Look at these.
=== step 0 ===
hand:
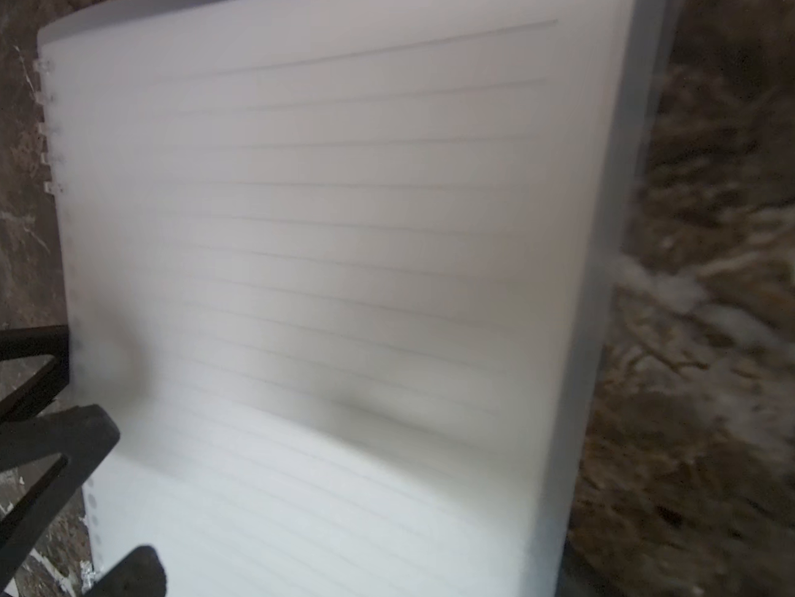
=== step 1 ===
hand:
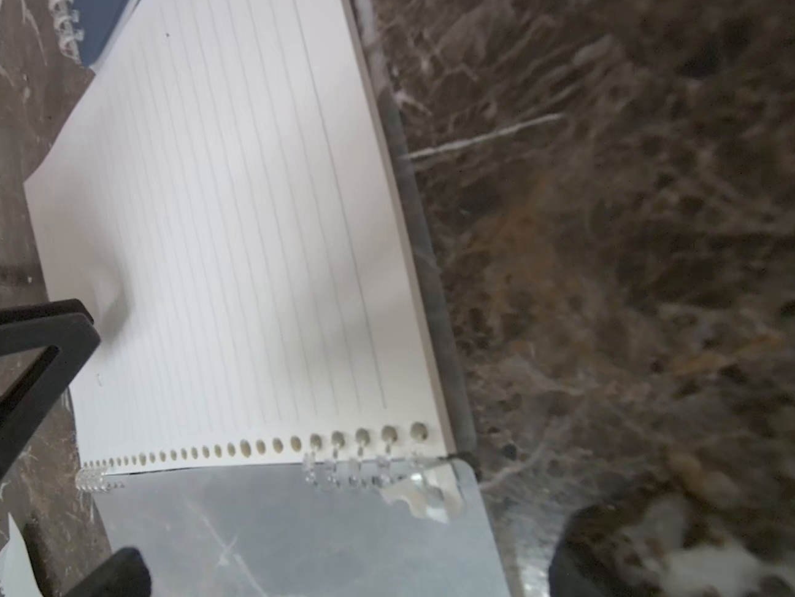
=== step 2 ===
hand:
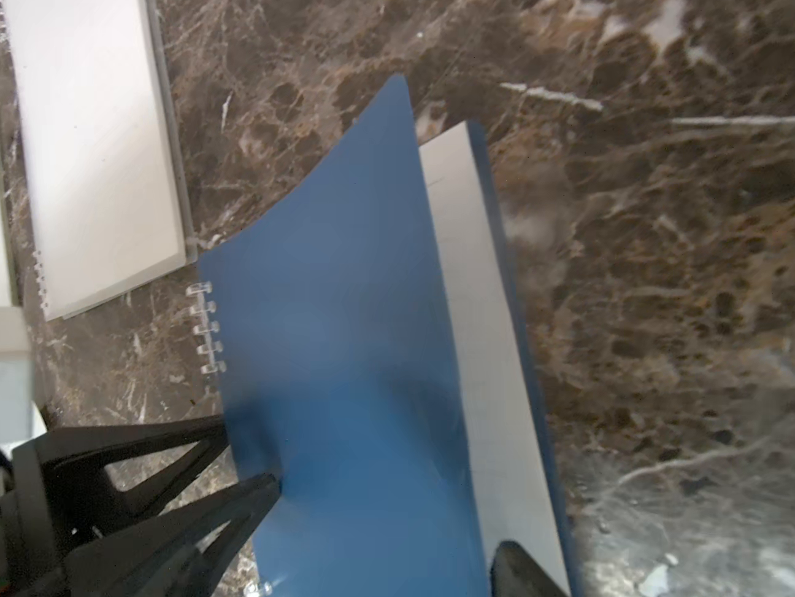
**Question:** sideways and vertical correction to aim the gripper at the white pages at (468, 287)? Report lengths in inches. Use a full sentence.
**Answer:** The gripper is lined up with the white pages at (468, 287) once it moves 1.6 inches to the right and 1.5 inches up.

